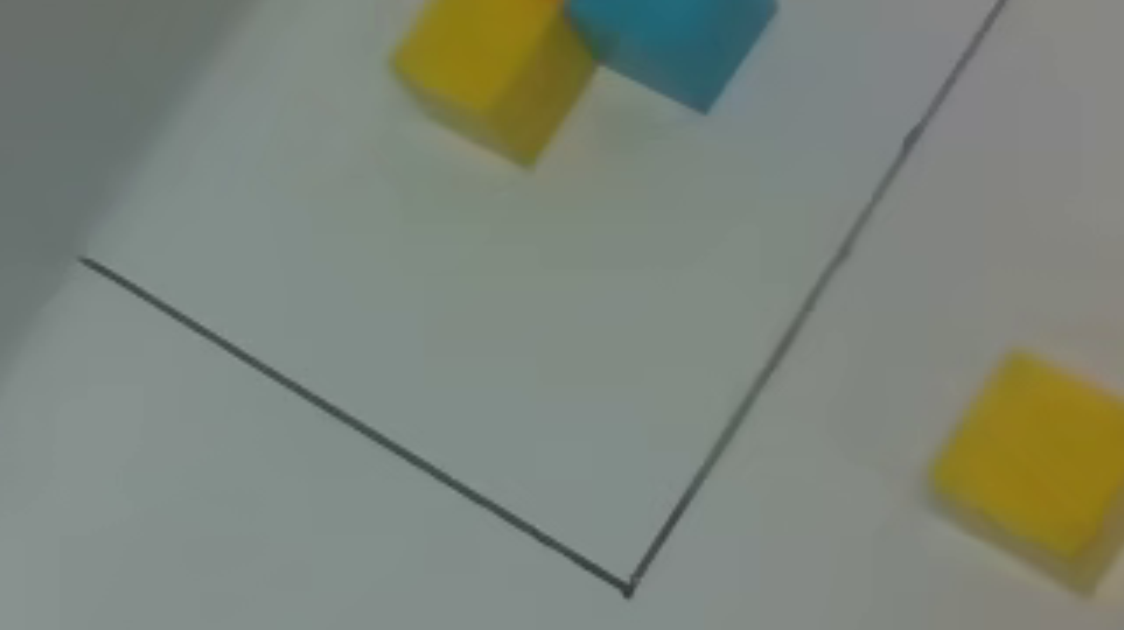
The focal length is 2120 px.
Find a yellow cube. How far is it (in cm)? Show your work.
Location: (1055, 470)
Endpoints: (1004, 546), (1103, 389)
Span in the image = sqrt((1103 - 1004)**2 + (546 - 389)**2) = 186 px
Actual span ~ 4.6 cm
Distance = focal length * actual span / span in the image = 2120 * 4.6 / 186 = 52.4 cm
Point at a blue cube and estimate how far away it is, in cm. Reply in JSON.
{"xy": [674, 1], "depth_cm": 59.9}
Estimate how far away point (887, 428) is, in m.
0.581
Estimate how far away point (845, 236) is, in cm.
60.2
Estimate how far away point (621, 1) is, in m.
0.606
